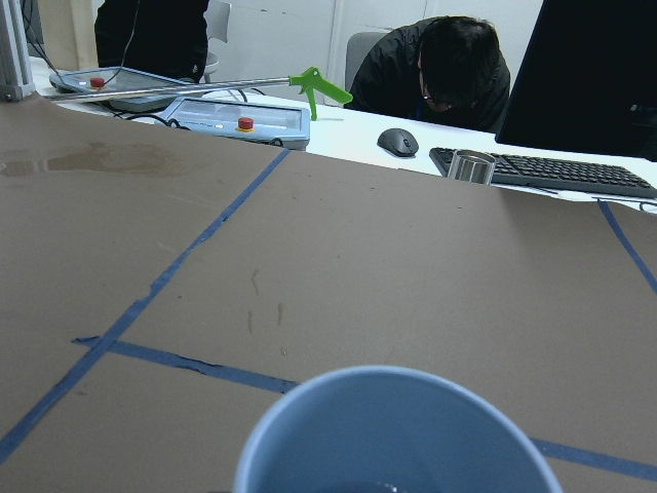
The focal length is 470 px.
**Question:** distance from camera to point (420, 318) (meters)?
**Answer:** 0.345m.

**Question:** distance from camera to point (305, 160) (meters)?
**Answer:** 0.601m.

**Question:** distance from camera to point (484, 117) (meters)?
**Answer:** 1.381m.

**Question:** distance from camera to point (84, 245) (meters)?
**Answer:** 0.375m.

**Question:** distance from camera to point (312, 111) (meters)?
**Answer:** 1.142m.

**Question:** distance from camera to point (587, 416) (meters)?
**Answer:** 0.282m.

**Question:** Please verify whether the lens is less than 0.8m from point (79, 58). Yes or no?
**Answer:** No.

